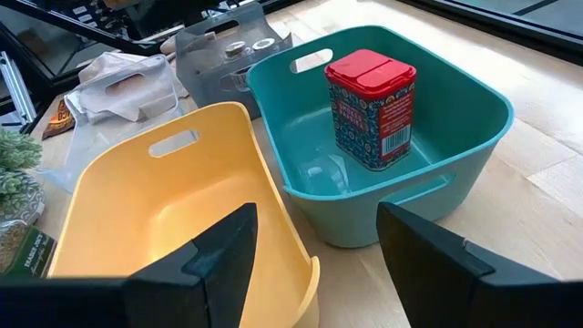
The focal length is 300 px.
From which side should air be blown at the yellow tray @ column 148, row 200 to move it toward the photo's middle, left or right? Left
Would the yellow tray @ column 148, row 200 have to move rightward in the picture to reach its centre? Yes
